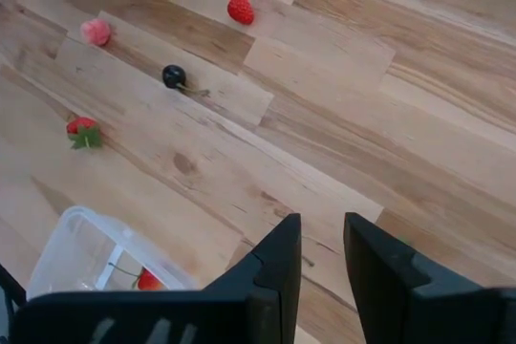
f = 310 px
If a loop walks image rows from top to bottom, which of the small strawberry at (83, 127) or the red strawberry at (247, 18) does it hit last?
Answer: the small strawberry
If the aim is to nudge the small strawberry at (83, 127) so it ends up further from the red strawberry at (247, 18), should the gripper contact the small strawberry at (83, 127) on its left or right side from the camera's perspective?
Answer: right
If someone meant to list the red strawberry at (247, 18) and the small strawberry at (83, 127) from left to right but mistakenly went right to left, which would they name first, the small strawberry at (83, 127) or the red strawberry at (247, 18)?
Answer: the red strawberry
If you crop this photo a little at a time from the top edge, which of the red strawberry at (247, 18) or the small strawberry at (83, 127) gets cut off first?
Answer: the red strawberry
